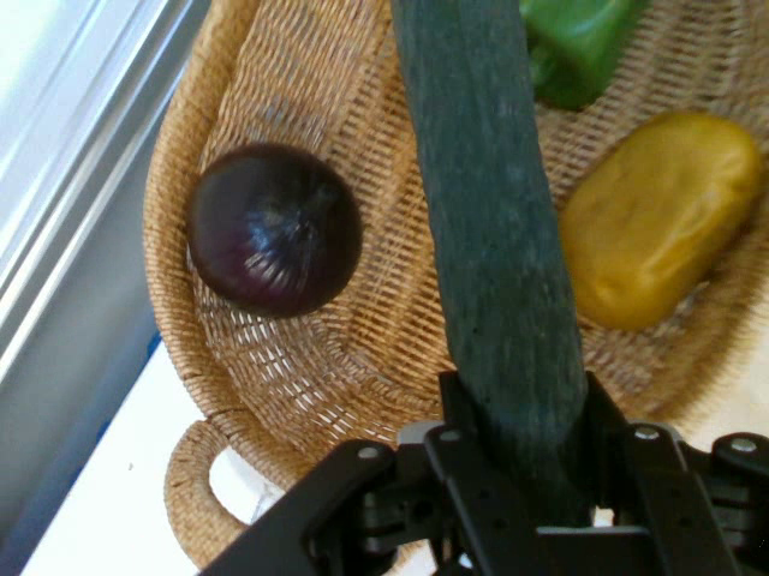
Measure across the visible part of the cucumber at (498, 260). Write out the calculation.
True size ≈ 2.8 cm
Endpoints: (438, 271), (560, 250)
Size in pixels = √((560 − 438)² + (271 − 250)²) = 124 px
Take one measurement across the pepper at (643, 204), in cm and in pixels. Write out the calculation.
True size ≈ 5.8 cm
Endpoints: (598, 166), (711, 263)
Size in pixels = √((711 − 598)² + (263 − 166)²) = 149 px
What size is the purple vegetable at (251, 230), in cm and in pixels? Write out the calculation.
True size ≈ 7.7 cm
Endpoints: (188, 230), (361, 230)
Size in pixels = 361 − 188 = 173 px
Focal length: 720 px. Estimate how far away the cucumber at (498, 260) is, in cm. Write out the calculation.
Depth = focal length × true size ÷ size in pixels = 720 × 2.8 ÷ 124 = 16.3 cm
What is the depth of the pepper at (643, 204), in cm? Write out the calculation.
Depth = focal length × true size ÷ size in pixels = 720 × 5.8 ÷ 149 = 28.0 cm
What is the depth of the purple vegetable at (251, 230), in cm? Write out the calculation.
Depth = focal length × true size ÷ size in pixels = 720 × 7.7 ÷ 173 = 32.0 cm
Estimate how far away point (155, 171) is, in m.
0.331
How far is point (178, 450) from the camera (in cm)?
29.2
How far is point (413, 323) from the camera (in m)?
0.359
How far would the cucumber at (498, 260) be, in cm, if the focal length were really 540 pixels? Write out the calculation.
Depth = focal length × true size ÷ size in pixels = 540 × 2.8 ÷ 124 = 12.2 cm
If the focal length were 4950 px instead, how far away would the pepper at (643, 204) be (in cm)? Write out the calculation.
Depth = focal length × true size ÷ size in pixels = 4950 × 5.8 ÷ 149 = 192.7 cm
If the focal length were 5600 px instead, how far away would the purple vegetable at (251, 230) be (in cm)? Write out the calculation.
Depth = focal length × true size ÷ size in pixels = 5600 × 7.7 ÷ 173 = 249.2 cm
